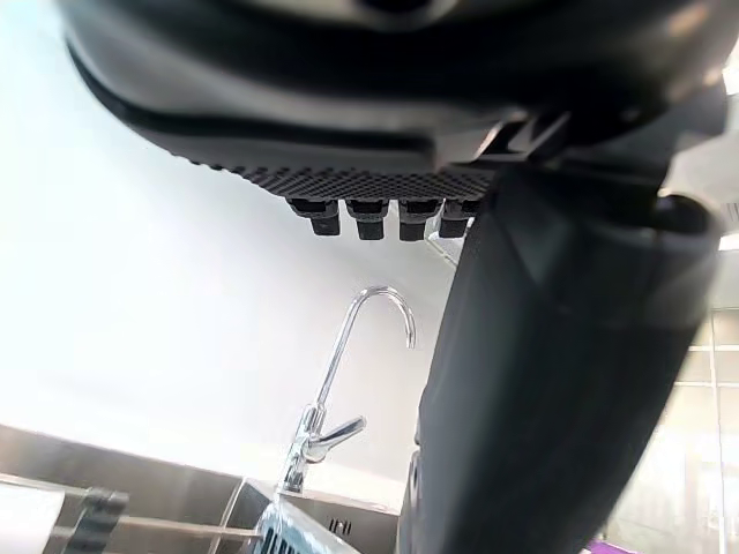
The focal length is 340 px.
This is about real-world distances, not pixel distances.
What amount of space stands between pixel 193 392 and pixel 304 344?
231mm

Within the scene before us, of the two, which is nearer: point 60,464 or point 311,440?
point 60,464

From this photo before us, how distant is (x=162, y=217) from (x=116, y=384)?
292 mm

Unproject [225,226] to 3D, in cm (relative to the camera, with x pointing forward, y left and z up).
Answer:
(69.5, 32.0, 13.4)

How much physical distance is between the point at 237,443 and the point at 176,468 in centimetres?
16.4

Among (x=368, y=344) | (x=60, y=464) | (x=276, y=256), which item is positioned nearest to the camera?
(x=60, y=464)

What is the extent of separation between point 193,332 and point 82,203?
0.265m

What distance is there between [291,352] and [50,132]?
543mm

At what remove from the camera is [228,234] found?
694 mm

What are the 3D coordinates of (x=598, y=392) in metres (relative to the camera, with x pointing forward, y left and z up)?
(0.047, -0.029, -0.013)

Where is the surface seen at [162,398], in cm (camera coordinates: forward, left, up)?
(56.7, 36.4, -17.1)

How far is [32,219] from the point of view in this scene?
50.6 cm

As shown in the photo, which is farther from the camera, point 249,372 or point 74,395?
point 249,372

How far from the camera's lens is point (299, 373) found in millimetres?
742

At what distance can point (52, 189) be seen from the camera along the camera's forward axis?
20.92 inches

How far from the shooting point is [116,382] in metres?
0.531

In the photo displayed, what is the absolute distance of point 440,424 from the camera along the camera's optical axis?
2.37 inches

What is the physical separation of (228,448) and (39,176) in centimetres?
52.6

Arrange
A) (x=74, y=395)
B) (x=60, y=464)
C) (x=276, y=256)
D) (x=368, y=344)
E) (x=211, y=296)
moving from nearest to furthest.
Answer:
(x=60, y=464), (x=74, y=395), (x=211, y=296), (x=276, y=256), (x=368, y=344)

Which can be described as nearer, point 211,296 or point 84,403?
point 84,403

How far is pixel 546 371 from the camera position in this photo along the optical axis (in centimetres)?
4.6

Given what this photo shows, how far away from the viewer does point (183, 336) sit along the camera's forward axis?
60.8 cm

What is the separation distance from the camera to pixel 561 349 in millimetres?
46
